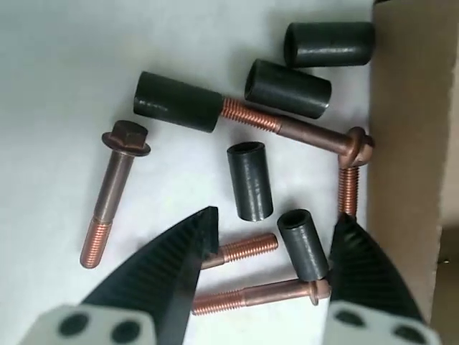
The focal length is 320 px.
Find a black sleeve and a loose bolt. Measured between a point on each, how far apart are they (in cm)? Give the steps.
Black sleeve: pixel (305, 245), depth ≈ 16.1 cm
Loose bolt: pixel (115, 190), depth ≈ 14.3 cm
Gap in the image plane ≈ 9.2 cm
Depth gap = 16.1 − 14.3 = 1.8 cm
Distance = √(gap in the image plane² + depth gap²) = √(9.2² + 1.8²) = 9.4 cm
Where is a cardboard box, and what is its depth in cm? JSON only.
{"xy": [409, 144], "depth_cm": 13.9}
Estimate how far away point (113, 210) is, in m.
0.148
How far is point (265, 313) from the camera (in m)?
0.190
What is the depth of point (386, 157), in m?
0.156
